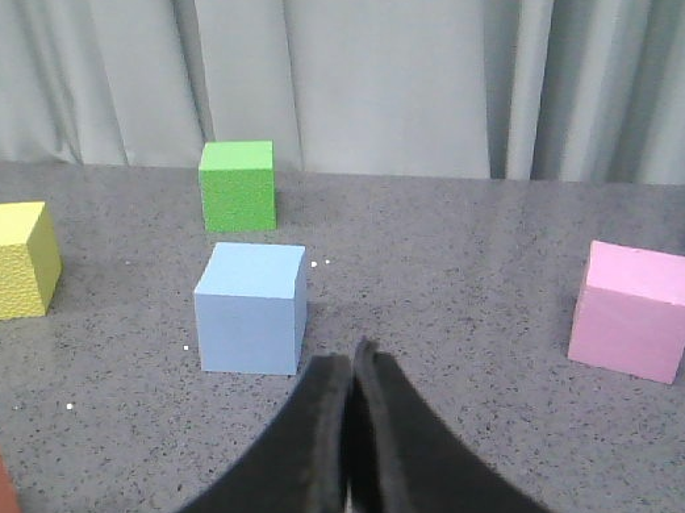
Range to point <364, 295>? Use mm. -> 486
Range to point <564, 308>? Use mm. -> 473
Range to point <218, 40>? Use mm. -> 600
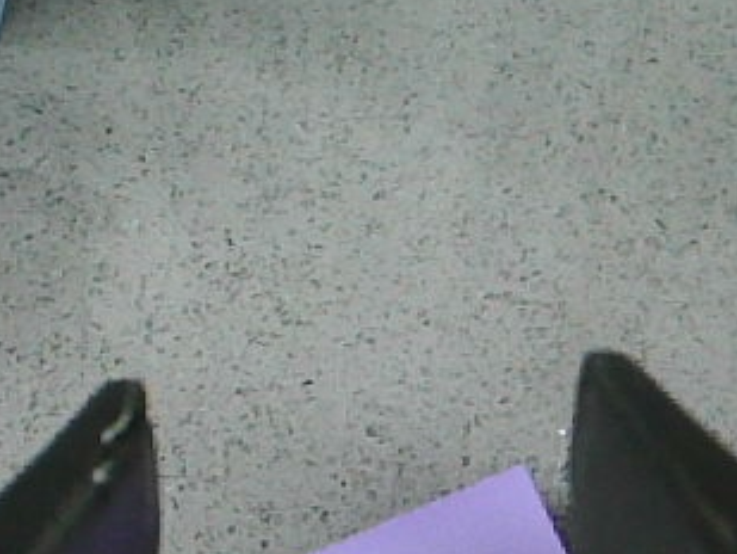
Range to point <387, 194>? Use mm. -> 400
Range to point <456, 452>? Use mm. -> 365
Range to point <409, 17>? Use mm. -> 430
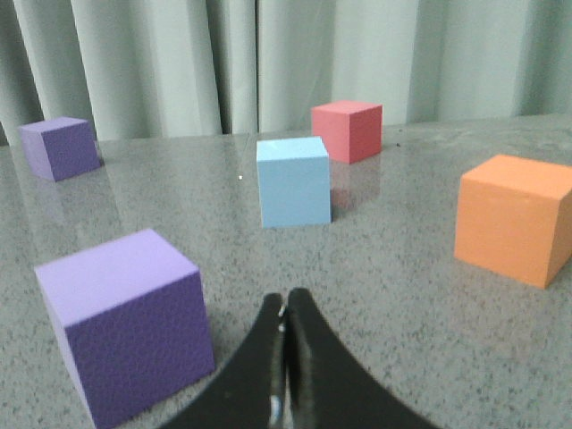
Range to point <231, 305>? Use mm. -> 283
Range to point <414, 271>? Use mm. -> 305
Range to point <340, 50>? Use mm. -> 688
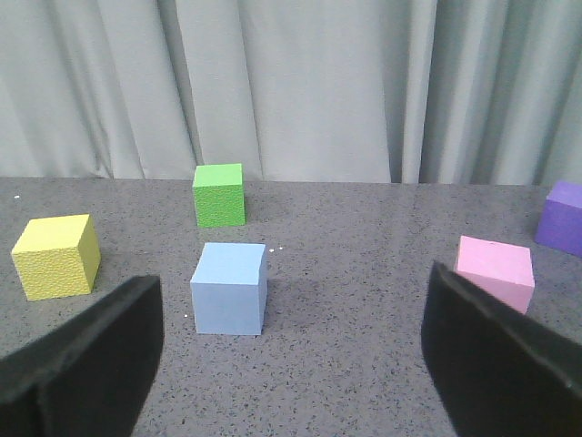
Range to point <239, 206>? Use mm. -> 564
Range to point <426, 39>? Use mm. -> 584
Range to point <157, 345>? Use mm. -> 101
